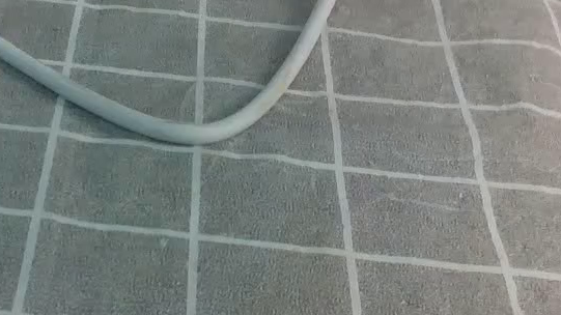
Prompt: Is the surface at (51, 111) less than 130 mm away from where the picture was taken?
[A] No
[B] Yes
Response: [A] No

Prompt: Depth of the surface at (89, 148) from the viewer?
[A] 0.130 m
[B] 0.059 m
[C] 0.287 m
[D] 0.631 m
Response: [C] 0.287 m

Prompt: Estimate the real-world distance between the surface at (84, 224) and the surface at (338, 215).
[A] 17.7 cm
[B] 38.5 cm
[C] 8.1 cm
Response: [C] 8.1 cm

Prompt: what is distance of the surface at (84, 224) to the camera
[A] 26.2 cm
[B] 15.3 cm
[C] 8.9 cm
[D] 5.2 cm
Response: [A] 26.2 cm

